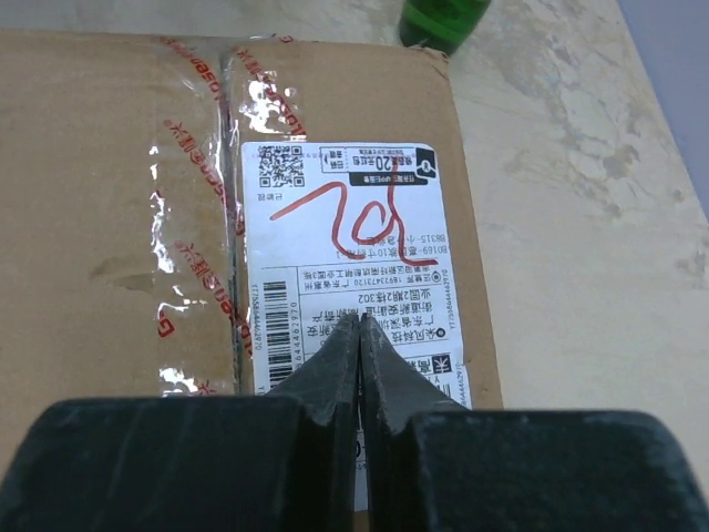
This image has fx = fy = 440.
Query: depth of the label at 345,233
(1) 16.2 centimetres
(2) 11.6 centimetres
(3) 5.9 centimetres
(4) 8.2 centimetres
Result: 1
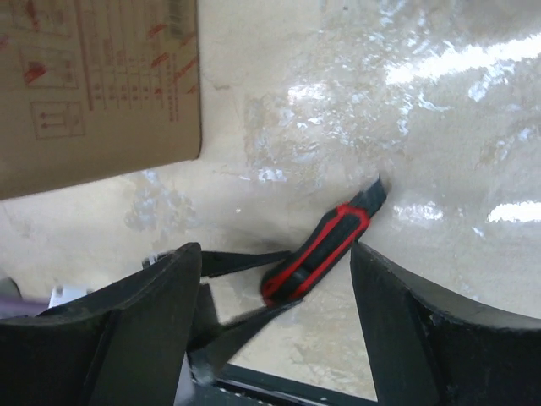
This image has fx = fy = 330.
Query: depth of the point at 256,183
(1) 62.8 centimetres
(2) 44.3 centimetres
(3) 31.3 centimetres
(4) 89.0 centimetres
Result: 3
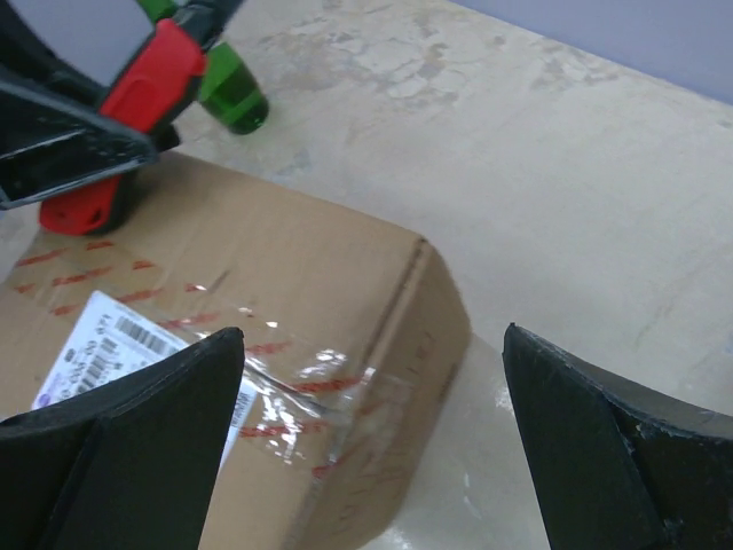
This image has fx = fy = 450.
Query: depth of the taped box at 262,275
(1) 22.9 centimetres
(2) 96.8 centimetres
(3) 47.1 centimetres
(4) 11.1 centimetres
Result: 1
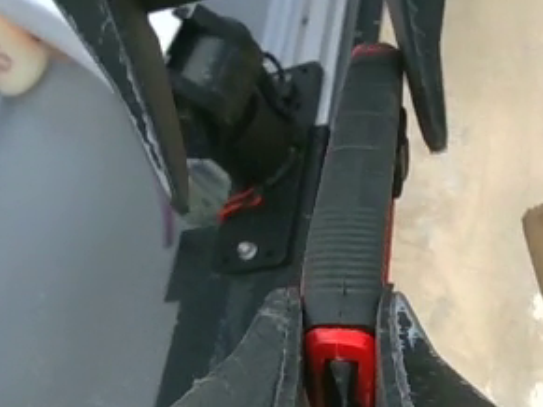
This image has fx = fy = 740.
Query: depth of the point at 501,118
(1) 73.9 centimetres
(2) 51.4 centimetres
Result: 2
